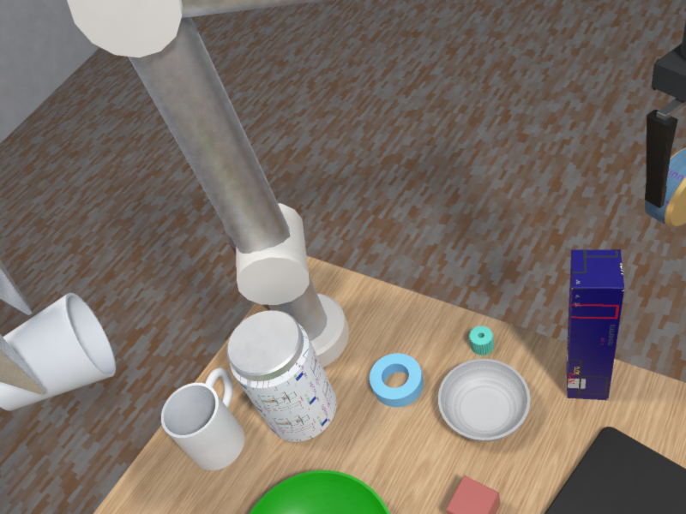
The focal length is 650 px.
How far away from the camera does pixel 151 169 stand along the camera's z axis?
2.693 m

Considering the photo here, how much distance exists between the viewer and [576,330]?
1.993 ft

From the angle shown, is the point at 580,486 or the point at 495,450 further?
the point at 495,450

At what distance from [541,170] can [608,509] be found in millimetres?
1705

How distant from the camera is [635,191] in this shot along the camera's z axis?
2028mm

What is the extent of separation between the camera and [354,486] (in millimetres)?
665

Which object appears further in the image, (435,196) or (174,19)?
(435,196)

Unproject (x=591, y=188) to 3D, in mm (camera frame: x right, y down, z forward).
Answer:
(788, -216, 2076)

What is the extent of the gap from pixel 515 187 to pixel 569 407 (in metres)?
1.545

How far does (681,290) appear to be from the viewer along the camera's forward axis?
1.766 meters

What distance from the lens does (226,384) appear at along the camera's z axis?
0.773 m

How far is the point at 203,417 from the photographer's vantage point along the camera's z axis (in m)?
0.773

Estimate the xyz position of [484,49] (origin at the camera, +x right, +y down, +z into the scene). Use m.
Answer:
(0.588, -0.861, 2.707)

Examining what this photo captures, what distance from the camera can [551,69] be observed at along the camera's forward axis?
99.08 inches

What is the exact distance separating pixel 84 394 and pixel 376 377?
1.526m

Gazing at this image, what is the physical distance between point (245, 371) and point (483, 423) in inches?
10.35

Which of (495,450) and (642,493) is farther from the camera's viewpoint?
(495,450)
